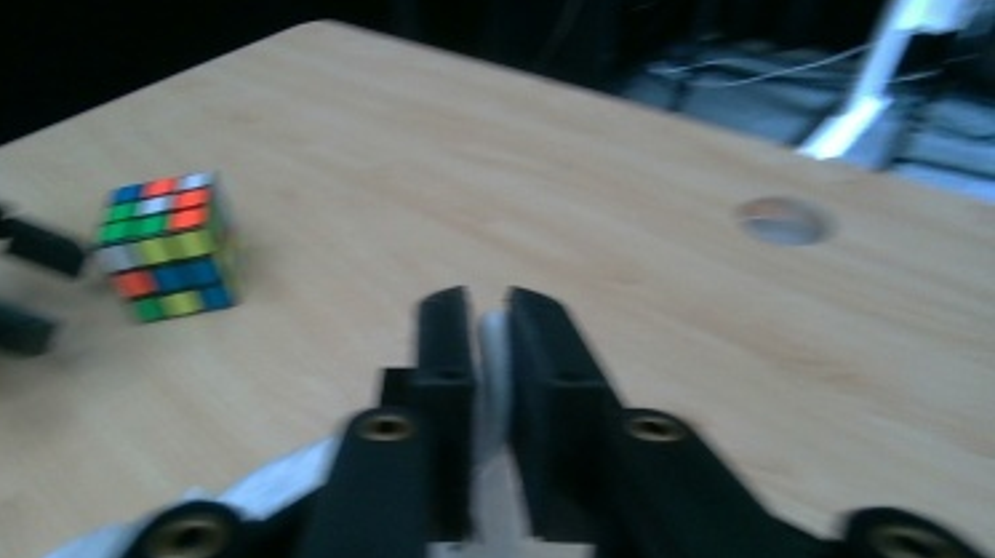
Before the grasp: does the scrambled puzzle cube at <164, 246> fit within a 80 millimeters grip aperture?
yep
